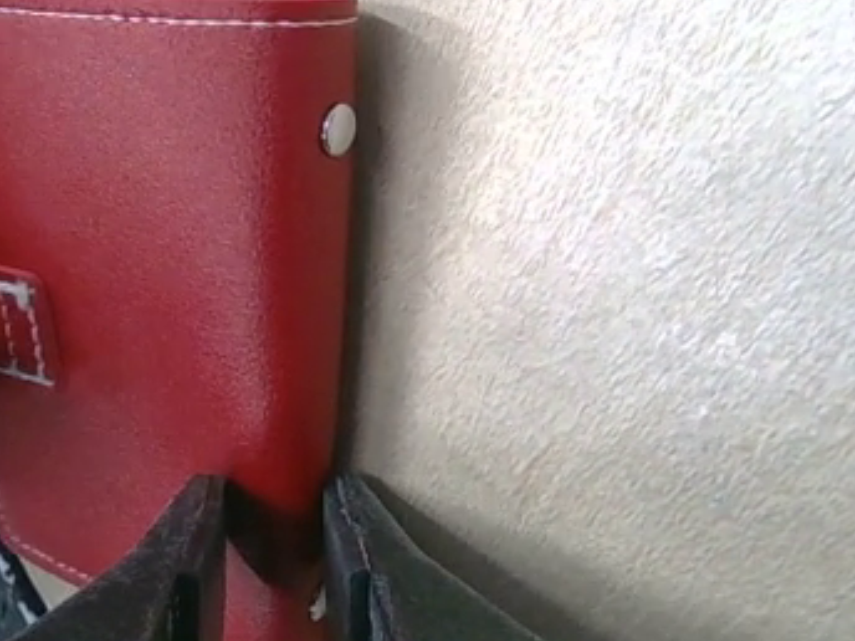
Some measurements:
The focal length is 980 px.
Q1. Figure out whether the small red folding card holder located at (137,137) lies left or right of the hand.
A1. left

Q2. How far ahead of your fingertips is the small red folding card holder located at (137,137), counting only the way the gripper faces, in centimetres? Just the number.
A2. 2.6

